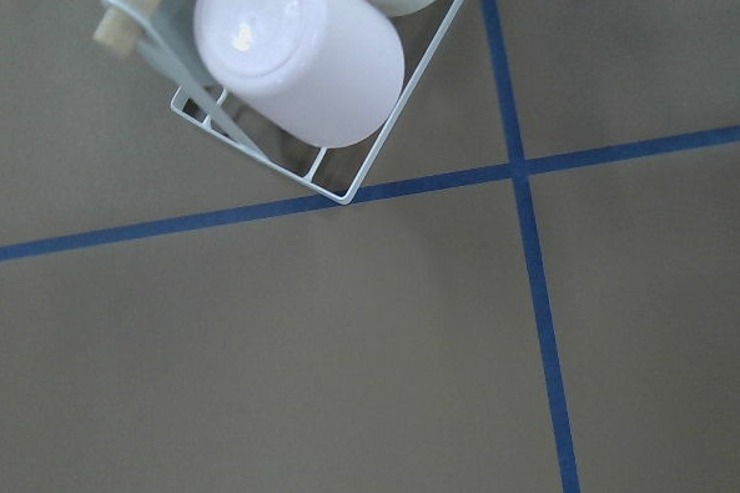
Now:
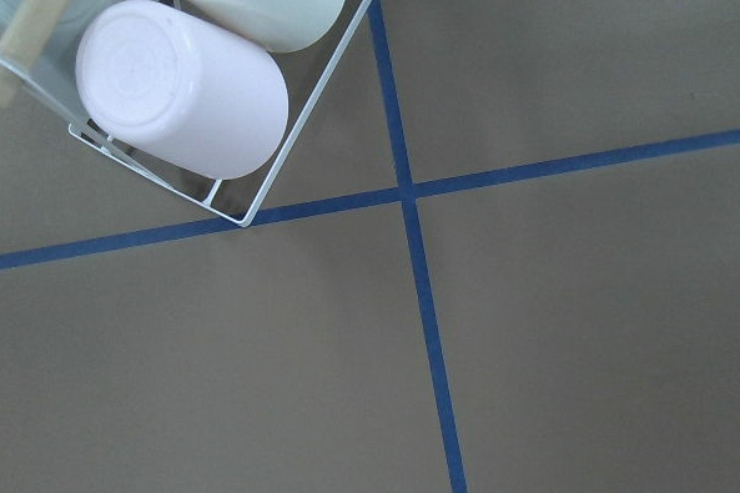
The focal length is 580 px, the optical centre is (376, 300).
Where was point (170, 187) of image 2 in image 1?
[270, 162]
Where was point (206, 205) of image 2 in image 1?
[307, 180]
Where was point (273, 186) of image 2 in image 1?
[376, 162]
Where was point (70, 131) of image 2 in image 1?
[172, 106]
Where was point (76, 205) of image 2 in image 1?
[176, 182]
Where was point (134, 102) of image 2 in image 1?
[254, 52]
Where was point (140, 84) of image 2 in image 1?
[262, 32]
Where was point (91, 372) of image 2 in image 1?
[187, 351]
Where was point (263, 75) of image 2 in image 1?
[383, 30]
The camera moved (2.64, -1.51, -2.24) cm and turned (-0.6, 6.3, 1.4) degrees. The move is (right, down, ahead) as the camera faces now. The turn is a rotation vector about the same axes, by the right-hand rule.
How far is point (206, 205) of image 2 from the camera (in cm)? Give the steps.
In image 1: (307, 180)
Lens distortion: small
Corrected for the turn = (307, 180) rotated by (0.6, -6.3, -1.4) degrees = (238, 174)
Parallax in x = 238 - 206 = 32 px
Pixels from centre = 238 - 376 = -138 px
Depth = (focal length · move right - pixels from centre · move ahead) / parallax = (580 · 2.64 - (-138) · (-2.24)) / 32 = (1531.2 - 309.12) / 32 = 1222.08 / 32 = 38.2 cm
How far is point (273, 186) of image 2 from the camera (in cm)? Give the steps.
In image 1: (376, 162)
Lens distortion: small
Corrected for the turn = (376, 162) rotated by (0.6, -6.3, -1.4) degrees = (308, 155)
Parallax in x = 308 - 273 = 35 px
Pixels from centre = 308 - 376 = -68 px
Depth = (focal length · move right - pixels from centre · move ahead) / parallax = (580 · 2.64 - (-68) · (-2.24)) / 35 = (1531.2 - 152.32) / 35 = 1378.88 / 35 = 39.4 cm
